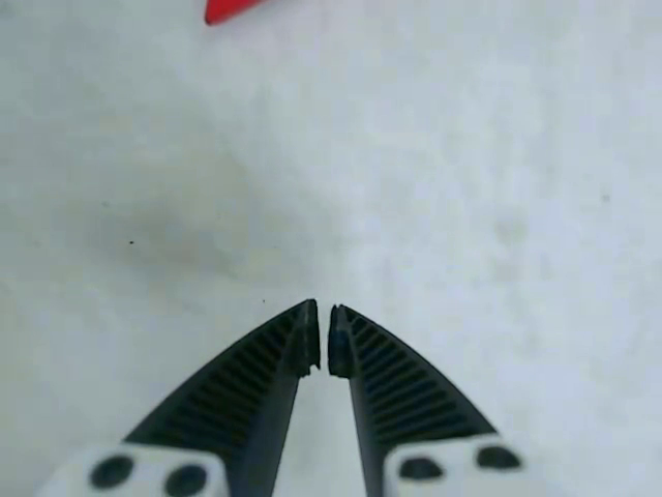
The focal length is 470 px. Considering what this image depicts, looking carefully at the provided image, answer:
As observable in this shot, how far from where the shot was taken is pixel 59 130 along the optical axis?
0.115m

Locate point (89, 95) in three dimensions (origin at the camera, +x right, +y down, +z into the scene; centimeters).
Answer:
(-5.9, -3.6, 11.0)

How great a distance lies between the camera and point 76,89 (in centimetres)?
10.9

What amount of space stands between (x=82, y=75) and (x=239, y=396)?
0.081 m

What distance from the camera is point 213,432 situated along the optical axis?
0.085 m

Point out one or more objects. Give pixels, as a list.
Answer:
- red triangle (233,9)

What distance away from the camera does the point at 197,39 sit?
0.336ft

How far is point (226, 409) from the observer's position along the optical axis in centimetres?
9.0

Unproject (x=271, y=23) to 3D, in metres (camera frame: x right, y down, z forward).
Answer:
(-0.015, -0.049, 0.101)

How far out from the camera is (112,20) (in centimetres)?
10.0

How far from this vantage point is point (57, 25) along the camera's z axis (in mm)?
101

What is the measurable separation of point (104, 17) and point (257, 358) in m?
0.081

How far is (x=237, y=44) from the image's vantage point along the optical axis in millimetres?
103
